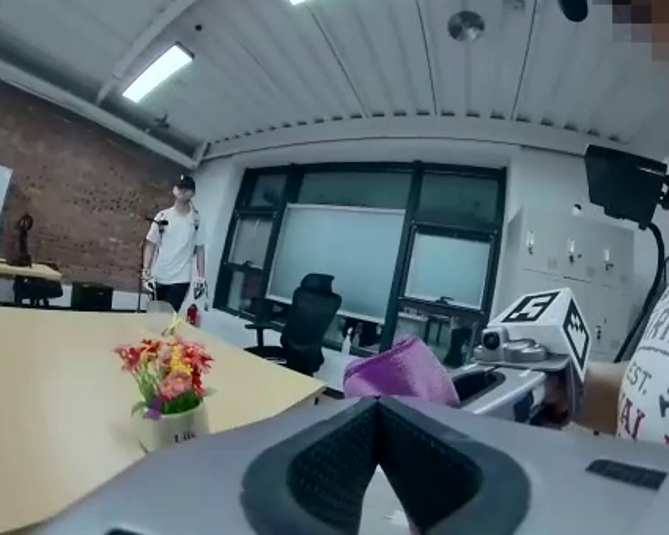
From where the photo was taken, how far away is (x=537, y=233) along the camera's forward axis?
49.95 inches

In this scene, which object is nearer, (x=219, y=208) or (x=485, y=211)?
(x=485, y=211)

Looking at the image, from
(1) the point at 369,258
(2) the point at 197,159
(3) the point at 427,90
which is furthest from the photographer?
(2) the point at 197,159

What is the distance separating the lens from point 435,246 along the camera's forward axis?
2.397 m

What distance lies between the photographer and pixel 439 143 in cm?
213.8

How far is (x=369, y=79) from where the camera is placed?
192.1 centimetres

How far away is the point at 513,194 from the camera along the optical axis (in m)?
1.804

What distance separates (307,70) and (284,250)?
7.031 ft

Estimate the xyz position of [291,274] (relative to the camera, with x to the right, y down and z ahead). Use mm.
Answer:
(-559, 91, 3140)

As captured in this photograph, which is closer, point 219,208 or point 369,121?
point 369,121

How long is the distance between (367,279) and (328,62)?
2232 millimetres

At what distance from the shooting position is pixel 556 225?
121.3 centimetres

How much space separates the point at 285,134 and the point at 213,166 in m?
1.592

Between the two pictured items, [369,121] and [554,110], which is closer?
[554,110]

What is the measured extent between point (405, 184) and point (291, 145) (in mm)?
1549

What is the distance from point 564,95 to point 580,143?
57.3cm

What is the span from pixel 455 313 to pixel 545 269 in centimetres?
105.1

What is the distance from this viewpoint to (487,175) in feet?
7.289

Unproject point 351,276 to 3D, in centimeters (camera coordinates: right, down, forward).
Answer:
(19.9, 10.0, 276.8)

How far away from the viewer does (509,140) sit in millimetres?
1777

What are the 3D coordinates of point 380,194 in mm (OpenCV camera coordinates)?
(540, -902, 2808)

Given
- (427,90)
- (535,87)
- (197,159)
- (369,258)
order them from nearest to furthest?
(535,87)
(427,90)
(369,258)
(197,159)

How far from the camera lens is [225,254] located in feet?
11.851
